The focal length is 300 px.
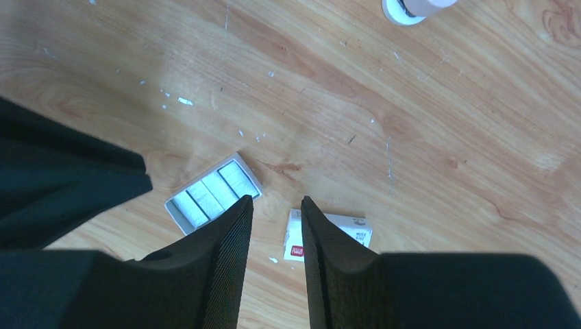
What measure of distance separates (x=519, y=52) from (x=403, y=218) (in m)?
0.12

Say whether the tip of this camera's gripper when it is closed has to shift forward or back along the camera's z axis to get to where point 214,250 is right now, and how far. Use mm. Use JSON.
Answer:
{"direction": "back", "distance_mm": 70}

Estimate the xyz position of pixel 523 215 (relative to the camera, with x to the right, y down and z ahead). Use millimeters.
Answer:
(171, 38, 211)

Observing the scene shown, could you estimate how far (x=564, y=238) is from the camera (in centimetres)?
21.9

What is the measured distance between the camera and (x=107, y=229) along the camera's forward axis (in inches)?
8.00

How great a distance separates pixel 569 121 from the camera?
0.19 m

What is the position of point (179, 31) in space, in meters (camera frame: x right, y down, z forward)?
(-0.061, -0.074, 0.165)

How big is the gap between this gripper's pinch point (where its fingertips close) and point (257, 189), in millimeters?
44

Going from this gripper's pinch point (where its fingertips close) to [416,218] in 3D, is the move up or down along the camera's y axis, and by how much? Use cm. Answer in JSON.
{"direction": "down", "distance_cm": 2.0}

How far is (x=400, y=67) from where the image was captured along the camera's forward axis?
176 mm

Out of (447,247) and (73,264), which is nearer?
(73,264)

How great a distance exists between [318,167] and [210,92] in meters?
0.08

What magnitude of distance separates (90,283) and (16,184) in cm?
11.1

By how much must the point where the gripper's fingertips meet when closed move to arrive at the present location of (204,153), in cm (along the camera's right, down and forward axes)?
(-4.7, -2.6, 3.9)

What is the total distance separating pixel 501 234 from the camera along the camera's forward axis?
216 mm

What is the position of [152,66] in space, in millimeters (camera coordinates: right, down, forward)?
(-79, -56, 171)

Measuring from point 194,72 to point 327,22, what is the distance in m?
0.08

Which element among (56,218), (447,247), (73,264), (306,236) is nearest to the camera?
(73,264)

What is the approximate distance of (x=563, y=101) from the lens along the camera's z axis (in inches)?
7.31

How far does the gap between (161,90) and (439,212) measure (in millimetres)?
202

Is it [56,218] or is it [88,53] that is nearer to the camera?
[56,218]

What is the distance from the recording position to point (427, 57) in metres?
0.17

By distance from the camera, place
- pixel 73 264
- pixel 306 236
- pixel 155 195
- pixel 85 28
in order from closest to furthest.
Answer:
1. pixel 73 264
2. pixel 306 236
3. pixel 85 28
4. pixel 155 195

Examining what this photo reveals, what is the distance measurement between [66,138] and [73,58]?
0.213 feet

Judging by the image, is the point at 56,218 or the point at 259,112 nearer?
the point at 56,218

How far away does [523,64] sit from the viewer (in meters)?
0.18

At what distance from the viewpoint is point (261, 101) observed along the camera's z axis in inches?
7.07
